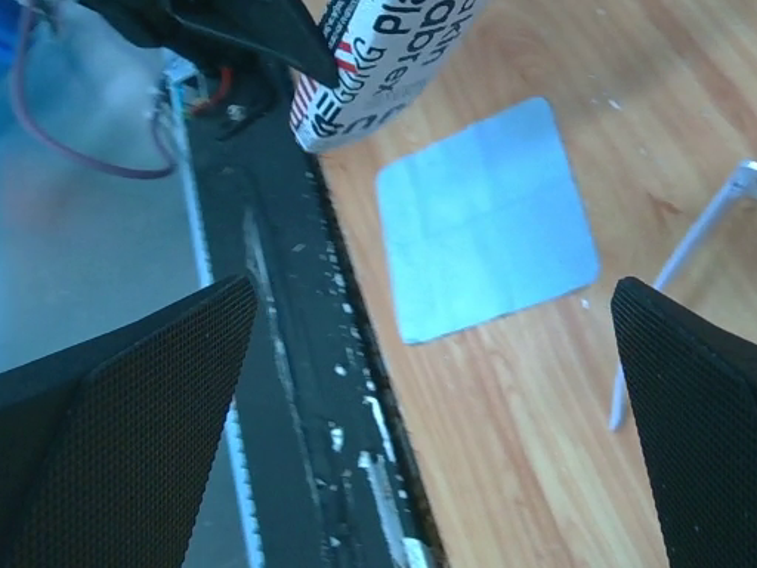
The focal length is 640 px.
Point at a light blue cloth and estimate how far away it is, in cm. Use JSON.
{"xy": [481, 206], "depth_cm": 42.1}
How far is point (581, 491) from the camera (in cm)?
33.7
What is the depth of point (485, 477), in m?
0.364
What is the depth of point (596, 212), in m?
0.382
